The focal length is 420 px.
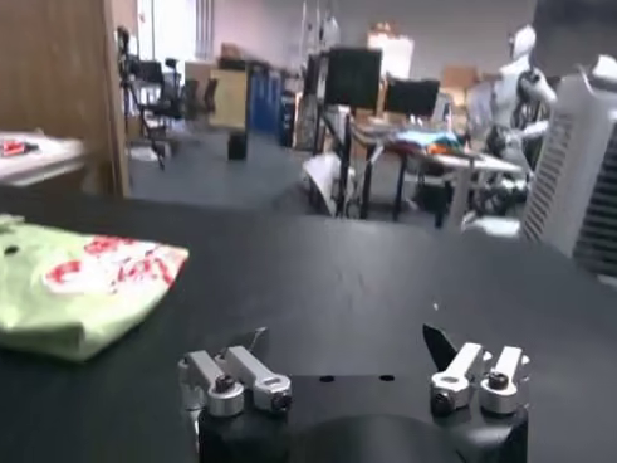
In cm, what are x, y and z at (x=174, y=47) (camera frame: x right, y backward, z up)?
(-208.2, -653.6, 285.3)

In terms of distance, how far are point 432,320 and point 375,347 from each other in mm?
101

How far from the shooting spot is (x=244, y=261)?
1.924 feet

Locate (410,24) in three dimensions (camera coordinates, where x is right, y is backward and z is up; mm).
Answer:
(1650, -6646, 3342)

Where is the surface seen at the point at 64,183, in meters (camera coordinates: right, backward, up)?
(-0.746, -1.298, 0.148)

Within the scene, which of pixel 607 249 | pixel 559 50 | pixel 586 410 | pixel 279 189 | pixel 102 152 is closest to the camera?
pixel 586 410

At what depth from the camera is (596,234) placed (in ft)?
3.75

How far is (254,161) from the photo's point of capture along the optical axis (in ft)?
17.70

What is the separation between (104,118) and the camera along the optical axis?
1.58 meters

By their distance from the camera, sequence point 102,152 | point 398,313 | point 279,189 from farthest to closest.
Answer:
point 279,189
point 102,152
point 398,313

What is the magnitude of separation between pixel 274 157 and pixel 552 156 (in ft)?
15.54

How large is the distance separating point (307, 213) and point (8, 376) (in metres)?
3.21

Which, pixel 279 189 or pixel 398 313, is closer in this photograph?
pixel 398 313

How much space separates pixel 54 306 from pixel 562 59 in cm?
819.3

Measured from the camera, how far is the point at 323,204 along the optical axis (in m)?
3.78

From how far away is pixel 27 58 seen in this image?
4.786 ft

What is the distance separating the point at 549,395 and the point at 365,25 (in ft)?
24.08

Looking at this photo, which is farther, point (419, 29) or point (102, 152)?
point (419, 29)

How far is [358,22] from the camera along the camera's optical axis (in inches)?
266.32

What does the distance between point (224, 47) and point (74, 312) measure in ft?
24.18

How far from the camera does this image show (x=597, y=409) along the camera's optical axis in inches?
13.97

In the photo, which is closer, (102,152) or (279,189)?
(102,152)

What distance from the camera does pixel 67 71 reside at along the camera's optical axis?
149.8 cm
